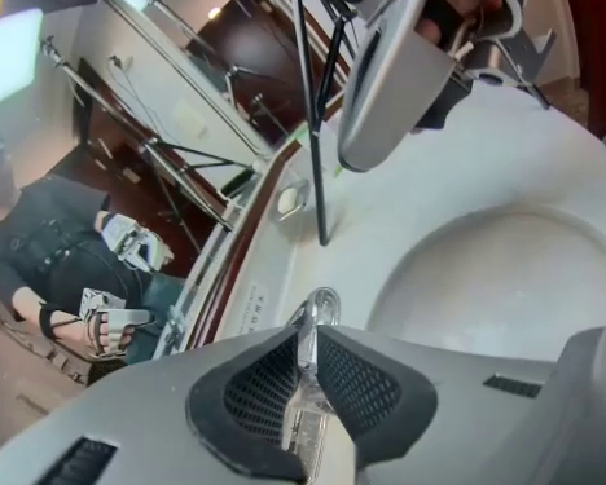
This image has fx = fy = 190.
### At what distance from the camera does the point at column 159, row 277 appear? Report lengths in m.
About 0.695 meters.

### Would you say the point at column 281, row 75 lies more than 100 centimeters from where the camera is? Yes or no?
No.

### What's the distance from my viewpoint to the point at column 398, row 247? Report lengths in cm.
26.8 centimeters.

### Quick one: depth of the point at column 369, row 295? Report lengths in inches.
The camera is 10.1 inches from the point at column 369, row 295.

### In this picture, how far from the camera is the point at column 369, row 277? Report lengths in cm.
I'd say 27.2 centimeters.

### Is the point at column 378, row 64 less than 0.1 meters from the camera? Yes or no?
Yes.

